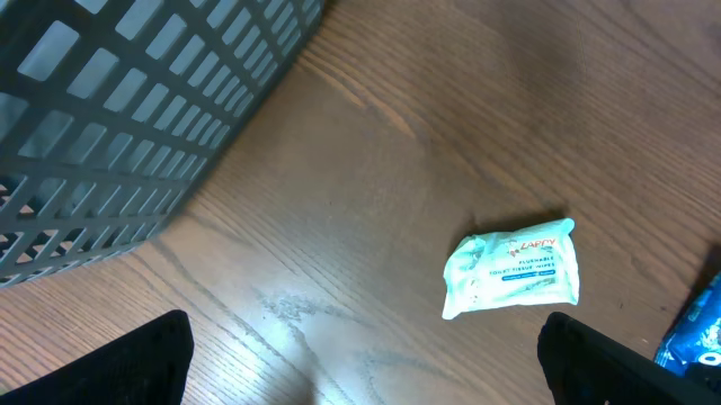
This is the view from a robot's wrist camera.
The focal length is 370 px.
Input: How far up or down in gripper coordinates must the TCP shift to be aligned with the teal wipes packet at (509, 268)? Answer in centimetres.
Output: Down 13.0 cm
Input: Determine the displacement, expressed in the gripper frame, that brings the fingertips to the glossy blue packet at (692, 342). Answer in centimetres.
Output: Right 31.3 cm, down 19.8 cm, forward 18.1 cm
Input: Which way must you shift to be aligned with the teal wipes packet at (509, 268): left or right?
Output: Right
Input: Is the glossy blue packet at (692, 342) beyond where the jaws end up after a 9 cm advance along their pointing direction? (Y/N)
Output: Y
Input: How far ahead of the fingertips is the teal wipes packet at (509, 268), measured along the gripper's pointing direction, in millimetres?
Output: 206 mm
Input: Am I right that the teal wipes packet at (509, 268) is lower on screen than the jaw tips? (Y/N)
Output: N
